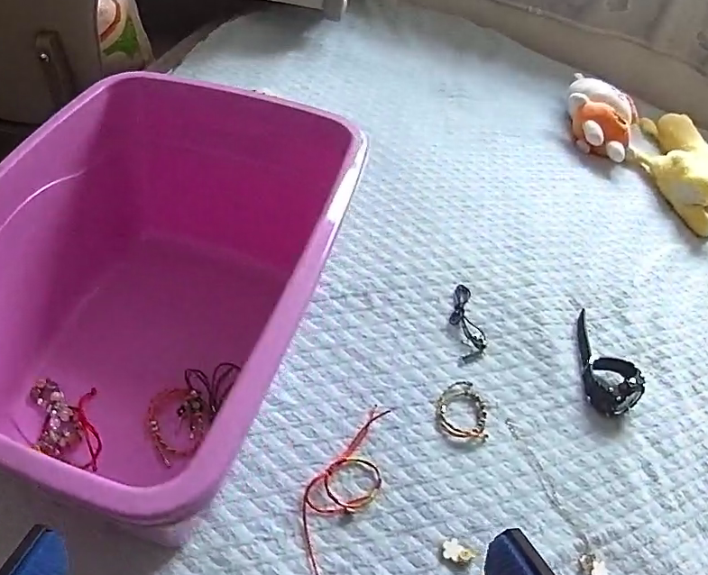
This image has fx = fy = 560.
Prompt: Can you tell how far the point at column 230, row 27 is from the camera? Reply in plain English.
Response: From the viewpoint of this photo, the point at column 230, row 27 is 91.5 cm away.

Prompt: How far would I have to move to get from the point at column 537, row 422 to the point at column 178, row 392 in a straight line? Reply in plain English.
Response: Straight-line distance, the point at column 537, row 422 to the point at column 178, row 392: 34.2 cm.

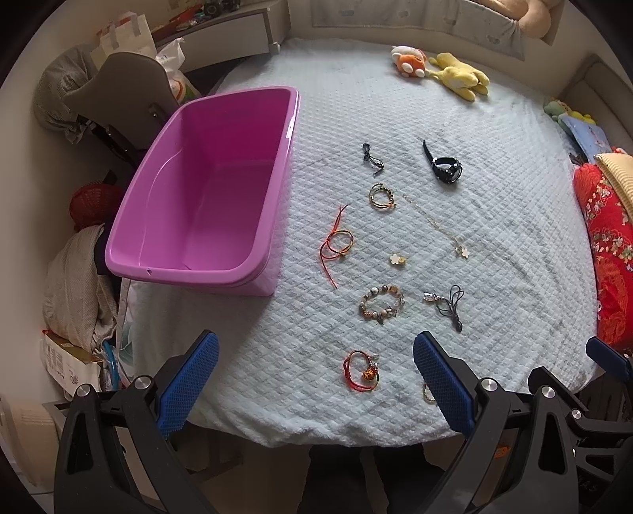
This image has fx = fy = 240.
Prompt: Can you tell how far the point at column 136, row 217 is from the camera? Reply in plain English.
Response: From the viewpoint of this photo, the point at column 136, row 217 is 29.7 cm away.

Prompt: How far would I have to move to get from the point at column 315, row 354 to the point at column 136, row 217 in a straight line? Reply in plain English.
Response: Straight-line distance, the point at column 315, row 354 to the point at column 136, row 217: 35.8 cm.

